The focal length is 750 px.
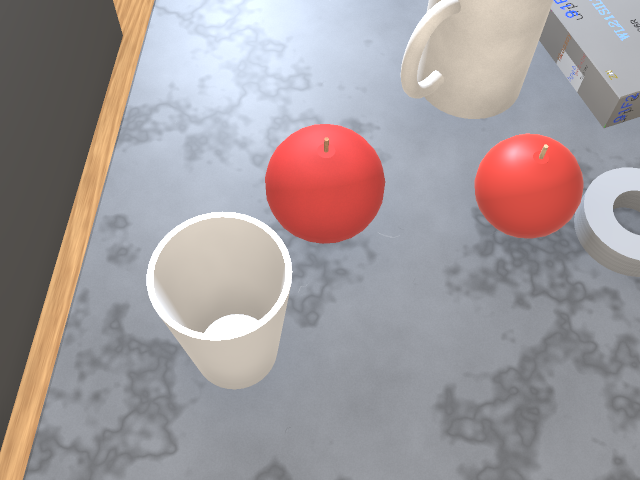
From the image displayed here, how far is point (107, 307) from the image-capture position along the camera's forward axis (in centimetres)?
42.8

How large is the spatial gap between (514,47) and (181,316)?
0.827ft

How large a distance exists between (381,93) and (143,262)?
0.651ft

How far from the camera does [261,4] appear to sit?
554 mm

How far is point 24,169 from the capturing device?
1.09 metres

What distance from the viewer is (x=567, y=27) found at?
19.81 inches

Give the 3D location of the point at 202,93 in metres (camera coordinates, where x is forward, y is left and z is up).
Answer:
(0.510, 0.080, 0.100)

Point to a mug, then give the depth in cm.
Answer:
[473, 54], 45.2 cm

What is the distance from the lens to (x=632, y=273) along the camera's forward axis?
1.447 ft

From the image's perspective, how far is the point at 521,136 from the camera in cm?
43.1

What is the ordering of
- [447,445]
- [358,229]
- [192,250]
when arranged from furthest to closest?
[358,229] > [447,445] > [192,250]

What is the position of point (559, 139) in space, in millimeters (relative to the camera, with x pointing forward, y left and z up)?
(495, -159, 67)

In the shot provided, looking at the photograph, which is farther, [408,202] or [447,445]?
[408,202]

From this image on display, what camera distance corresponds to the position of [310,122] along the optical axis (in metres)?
0.50

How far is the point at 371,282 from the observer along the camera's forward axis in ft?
1.44

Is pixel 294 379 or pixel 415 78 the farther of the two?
pixel 415 78

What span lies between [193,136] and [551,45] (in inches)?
10.16

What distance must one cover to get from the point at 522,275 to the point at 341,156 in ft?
0.43
